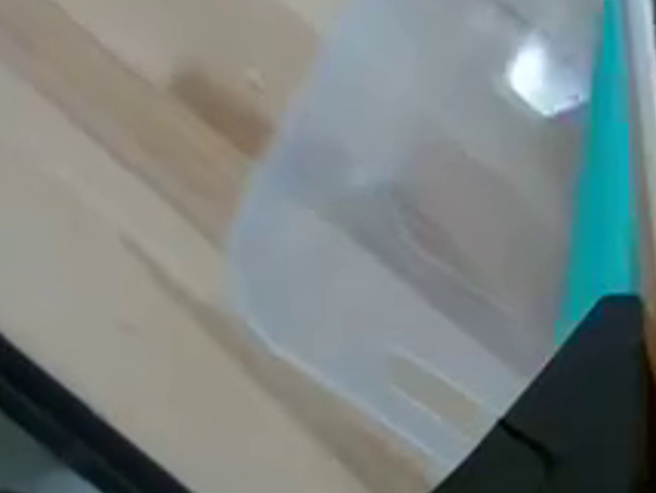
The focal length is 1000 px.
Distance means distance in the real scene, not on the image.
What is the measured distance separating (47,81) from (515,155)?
146 mm

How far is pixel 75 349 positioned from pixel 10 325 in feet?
0.075

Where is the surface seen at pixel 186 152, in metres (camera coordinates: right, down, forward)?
(-0.040, -0.029, 0.319)

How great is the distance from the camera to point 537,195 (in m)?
0.283

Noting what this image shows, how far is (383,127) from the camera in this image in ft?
0.969

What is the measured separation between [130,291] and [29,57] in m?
0.077

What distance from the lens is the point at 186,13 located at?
0.310 m

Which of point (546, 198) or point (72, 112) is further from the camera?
point (72, 112)

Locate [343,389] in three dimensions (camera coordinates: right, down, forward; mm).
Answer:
(6, 43, 316)

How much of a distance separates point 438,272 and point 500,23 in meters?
0.075

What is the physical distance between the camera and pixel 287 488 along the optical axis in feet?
1.080

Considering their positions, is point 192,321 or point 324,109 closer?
point 324,109

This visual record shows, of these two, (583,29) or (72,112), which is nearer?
(583,29)

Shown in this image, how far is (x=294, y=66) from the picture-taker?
30.2 centimetres

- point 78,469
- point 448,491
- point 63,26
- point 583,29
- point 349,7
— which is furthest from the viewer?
point 78,469

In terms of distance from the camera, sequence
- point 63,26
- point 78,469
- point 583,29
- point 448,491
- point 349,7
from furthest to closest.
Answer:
point 78,469
point 63,26
point 349,7
point 583,29
point 448,491

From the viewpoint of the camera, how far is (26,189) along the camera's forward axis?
1.115ft

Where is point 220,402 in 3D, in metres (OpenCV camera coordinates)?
(-0.031, 0.048, 0.331)

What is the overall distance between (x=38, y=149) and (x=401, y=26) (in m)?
0.122

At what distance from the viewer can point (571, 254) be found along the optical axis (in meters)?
0.278

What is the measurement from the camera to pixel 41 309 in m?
0.347

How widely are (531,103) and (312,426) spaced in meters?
0.121

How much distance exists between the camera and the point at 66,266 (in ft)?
1.117
